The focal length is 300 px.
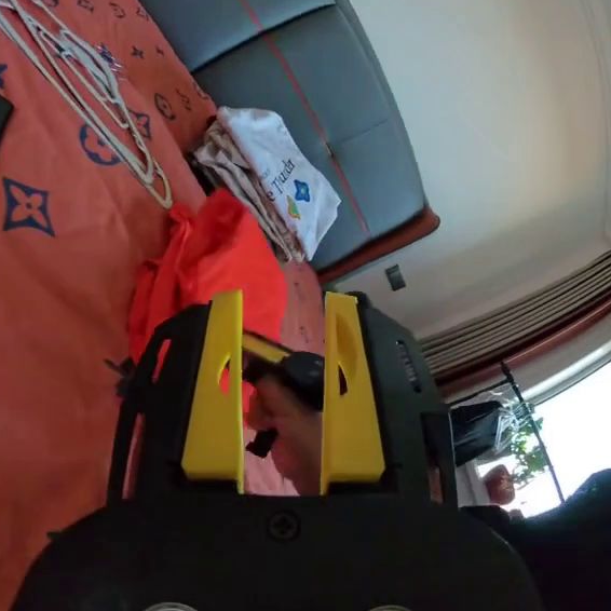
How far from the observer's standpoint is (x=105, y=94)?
0.324m

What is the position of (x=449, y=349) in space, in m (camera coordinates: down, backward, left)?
(0.282, -1.846, -0.931)

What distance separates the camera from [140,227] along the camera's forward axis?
1.147 feet

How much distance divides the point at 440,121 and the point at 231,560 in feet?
5.476

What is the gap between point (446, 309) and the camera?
1.948 meters

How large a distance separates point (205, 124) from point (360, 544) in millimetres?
898

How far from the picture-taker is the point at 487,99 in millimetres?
1172

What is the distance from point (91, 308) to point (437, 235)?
1.742 metres

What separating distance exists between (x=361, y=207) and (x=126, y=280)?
1089 mm

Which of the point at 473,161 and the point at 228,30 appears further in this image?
the point at 473,161

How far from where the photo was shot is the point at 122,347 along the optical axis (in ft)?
0.840

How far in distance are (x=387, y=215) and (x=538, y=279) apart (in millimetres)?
1403

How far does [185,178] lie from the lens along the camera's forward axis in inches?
20.08

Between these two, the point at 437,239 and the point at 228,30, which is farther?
the point at 437,239

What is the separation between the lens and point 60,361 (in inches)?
7.42

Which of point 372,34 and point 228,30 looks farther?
point 372,34

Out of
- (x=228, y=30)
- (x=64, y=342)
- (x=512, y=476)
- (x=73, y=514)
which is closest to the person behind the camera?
(x=73, y=514)

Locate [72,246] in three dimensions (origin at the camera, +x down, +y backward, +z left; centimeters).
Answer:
(-5.6, -23.5, 22.3)

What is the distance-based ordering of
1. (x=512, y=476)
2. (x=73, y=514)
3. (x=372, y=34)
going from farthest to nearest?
(x=512, y=476)
(x=372, y=34)
(x=73, y=514)

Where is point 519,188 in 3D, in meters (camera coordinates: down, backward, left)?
(-0.658, -1.468, -1.275)

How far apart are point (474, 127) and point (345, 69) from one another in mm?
822

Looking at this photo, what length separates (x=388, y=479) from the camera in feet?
0.209

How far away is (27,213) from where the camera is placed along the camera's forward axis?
7.40 inches
